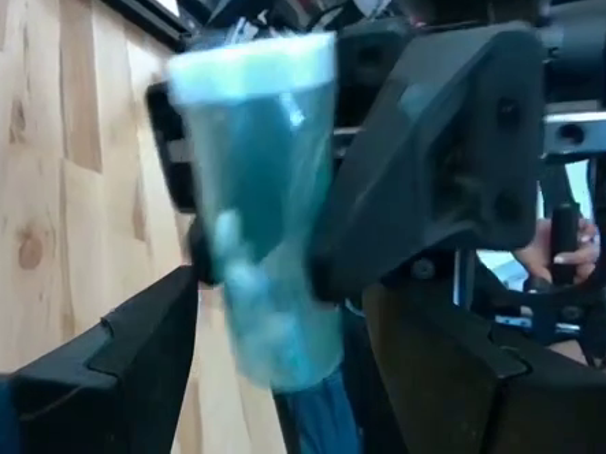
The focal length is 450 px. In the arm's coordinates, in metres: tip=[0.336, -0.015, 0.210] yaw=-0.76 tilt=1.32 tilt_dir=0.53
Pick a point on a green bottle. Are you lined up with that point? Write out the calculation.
Green bottle: at (260, 222)
Spot straight below the gripper: (290, 288)
Gap right in the picture ≈ -0.026 m
Gap up in the picture ≈ -0.006 m, after correcting for the viewing angle (in raw pixels, the point is above the landing spot)
Picture right, in the arm's axes = (cos(yaw), sin(yaw)) = (cos(-0.76), sin(-0.76)) = (0.725, -0.689)
Picture up, in the arm's axes = (-sin(yaw), cos(yaw)) = (0.689, 0.725)
Move = gap right · picture right + gap up · picture up = -0.026 · (0.725, -0.689) + (-0.006) · (0.689, 0.725) = (-0.023, 0.014) m
Goal = tip + move = (0.336, -0.015) + (-0.023, 0.014) = (0.313, -0.001) m
Length of the move = √((-0.023)² + 0.014²) = 0.027 m
Lined up (within 0.02 m)? 0.027 ≥ 0.02, so no
